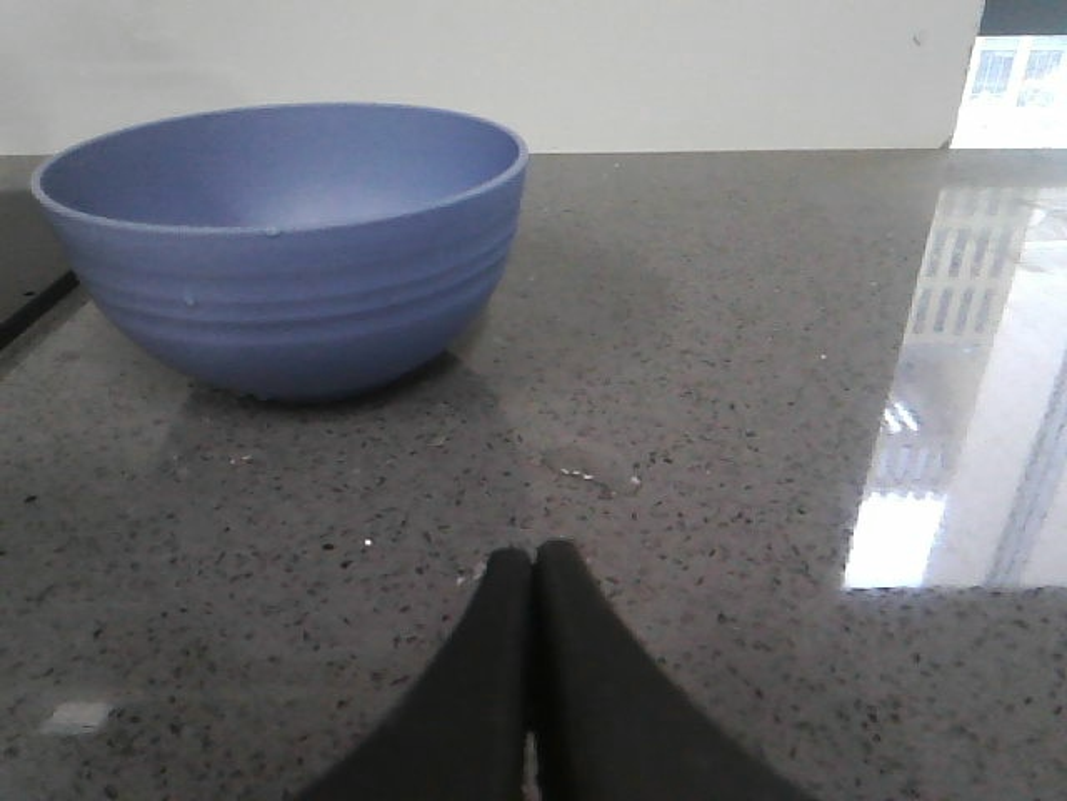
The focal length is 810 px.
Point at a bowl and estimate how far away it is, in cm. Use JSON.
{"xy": [287, 251], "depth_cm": 20.5}
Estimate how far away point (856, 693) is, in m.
0.171
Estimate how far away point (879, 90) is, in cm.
54.2
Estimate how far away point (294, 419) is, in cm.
26.1
